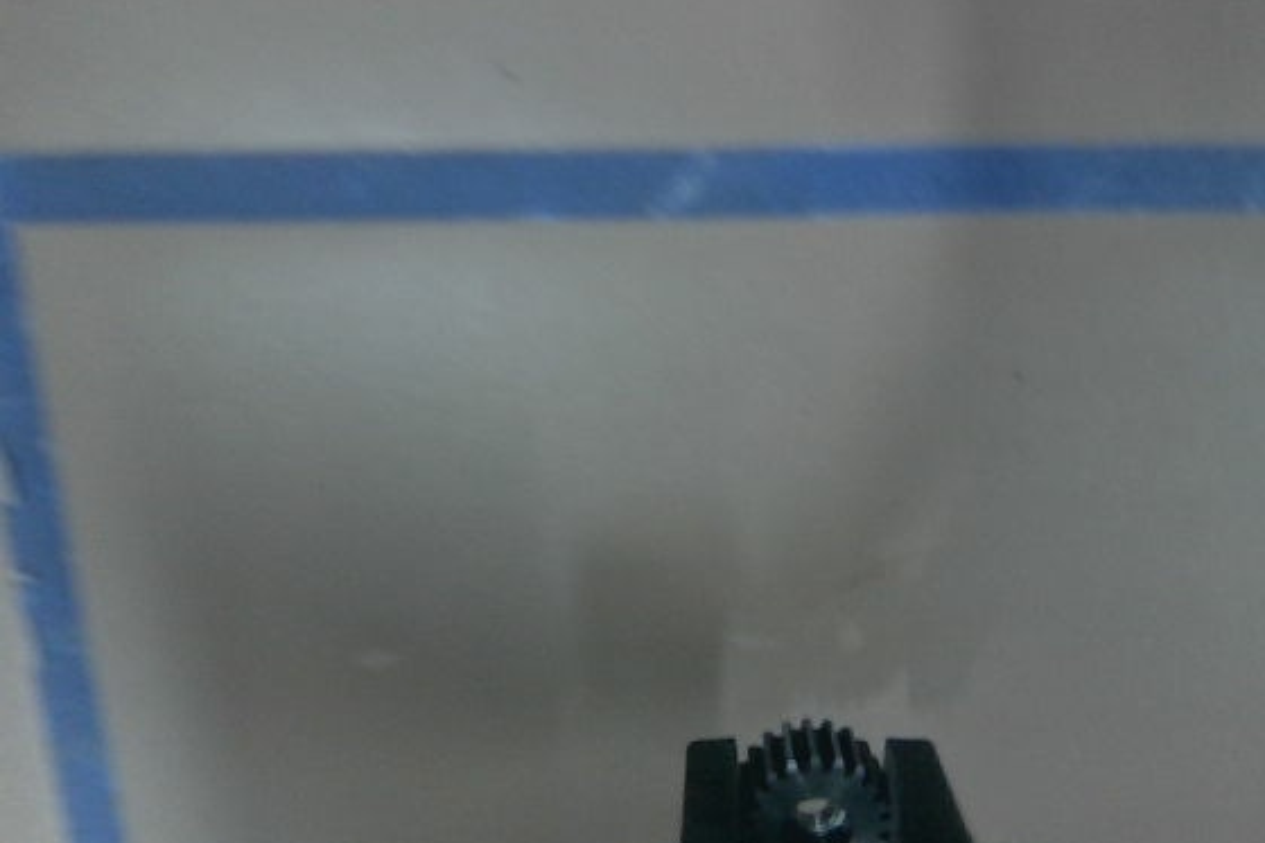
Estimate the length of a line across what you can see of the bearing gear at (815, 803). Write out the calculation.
True span ≈ 1.8 cm
Opposite edges: (748, 811), (885, 796)
Span in pixels = sqrt((885 - 748)^2 + (811 - 796)^2) = 138 px
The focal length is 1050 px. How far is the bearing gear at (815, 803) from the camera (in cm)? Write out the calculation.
Depth = focal length * true span / span in pixels = 1050 * 1.8 / 138 = 13.7 cm
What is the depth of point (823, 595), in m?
0.174
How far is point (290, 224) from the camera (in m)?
0.154
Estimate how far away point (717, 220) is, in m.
0.157
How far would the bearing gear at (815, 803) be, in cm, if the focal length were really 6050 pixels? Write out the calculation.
Depth = focal length * true span / span in pixels = 6050 * 1.8 / 138 = 78.9 cm
